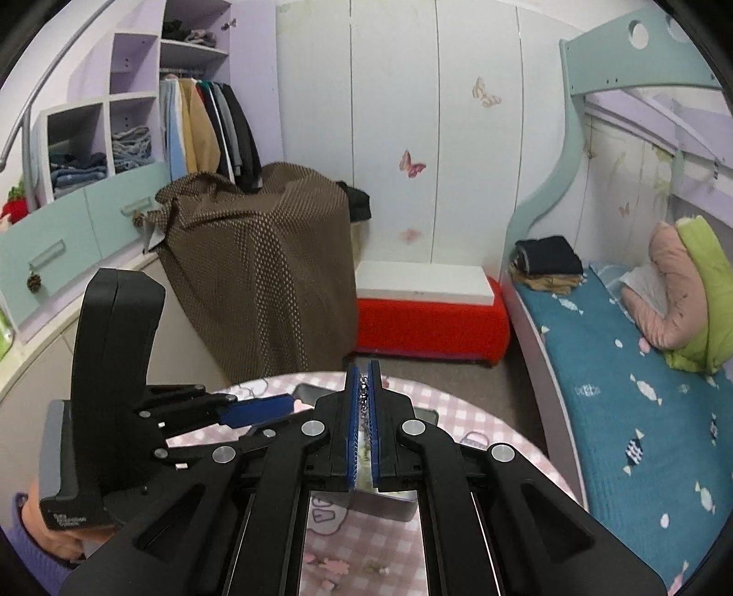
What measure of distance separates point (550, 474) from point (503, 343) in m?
1.076

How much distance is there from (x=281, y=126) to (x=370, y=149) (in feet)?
1.550

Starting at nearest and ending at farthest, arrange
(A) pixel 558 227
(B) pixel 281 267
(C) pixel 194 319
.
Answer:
1. (B) pixel 281 267
2. (C) pixel 194 319
3. (A) pixel 558 227

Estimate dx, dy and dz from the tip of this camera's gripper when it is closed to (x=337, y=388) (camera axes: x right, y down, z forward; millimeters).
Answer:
(-31, 72, 230)

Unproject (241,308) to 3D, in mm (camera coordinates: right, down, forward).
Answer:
(-354, 8, 792)

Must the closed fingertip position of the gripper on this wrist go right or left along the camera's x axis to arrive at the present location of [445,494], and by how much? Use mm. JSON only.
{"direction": "right", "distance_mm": 18}

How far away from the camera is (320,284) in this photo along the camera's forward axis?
907 mm

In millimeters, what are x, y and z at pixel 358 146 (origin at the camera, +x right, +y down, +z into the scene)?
(-12, -754, 1195)

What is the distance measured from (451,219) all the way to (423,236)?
0.534ft

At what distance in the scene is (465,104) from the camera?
0.984 meters

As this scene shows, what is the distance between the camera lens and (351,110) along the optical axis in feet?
3.612

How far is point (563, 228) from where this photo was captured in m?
1.160

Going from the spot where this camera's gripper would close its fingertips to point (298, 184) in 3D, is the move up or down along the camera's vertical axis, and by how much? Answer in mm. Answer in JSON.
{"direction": "up", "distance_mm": 417}

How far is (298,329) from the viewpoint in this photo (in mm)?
773

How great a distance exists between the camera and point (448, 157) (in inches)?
44.98

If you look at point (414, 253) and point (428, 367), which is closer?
point (428, 367)

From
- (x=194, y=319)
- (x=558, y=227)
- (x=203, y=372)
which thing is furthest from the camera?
(x=558, y=227)

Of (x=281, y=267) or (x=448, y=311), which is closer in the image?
(x=281, y=267)

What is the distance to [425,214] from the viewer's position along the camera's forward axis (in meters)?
1.318

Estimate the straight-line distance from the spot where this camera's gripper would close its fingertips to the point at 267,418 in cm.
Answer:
9.4

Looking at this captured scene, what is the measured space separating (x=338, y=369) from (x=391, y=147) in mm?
1014

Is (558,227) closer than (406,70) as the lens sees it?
No

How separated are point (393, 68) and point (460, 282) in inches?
41.65

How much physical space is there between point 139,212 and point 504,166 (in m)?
1.516

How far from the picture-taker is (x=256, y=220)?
0.653 metres

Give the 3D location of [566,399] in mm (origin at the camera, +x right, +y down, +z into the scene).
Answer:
(583, 265, 615)

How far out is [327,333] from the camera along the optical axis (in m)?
0.962
